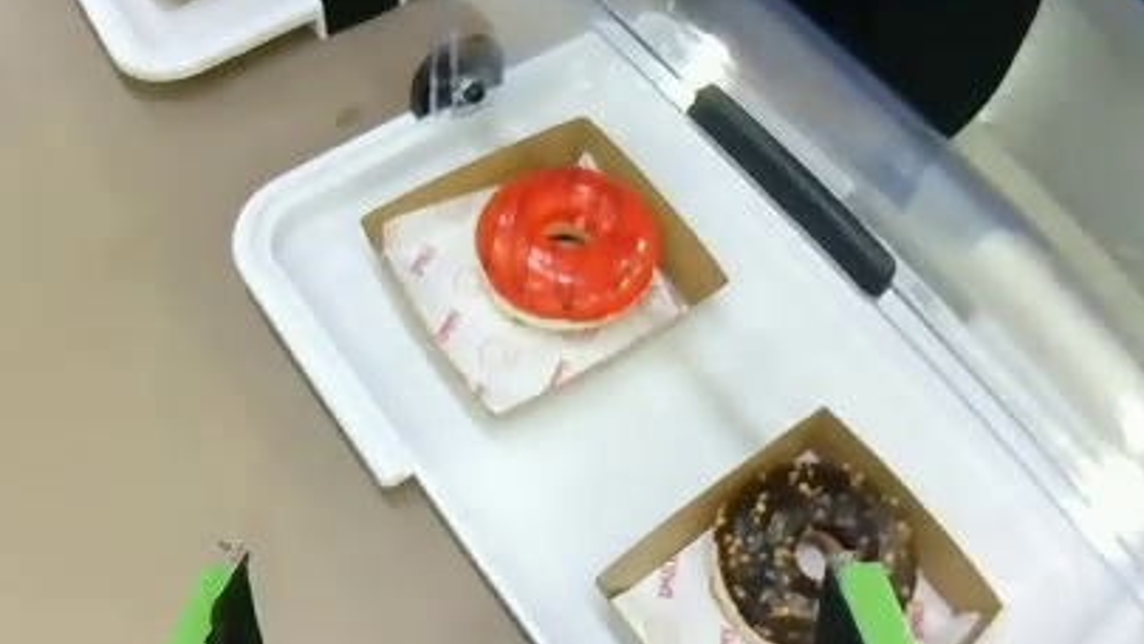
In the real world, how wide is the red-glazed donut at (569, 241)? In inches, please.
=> 4 inches
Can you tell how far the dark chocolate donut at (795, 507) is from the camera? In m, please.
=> 0.44 meters
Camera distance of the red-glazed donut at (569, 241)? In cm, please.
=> 51 centimeters
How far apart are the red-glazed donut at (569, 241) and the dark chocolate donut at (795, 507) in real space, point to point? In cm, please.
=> 17 centimeters
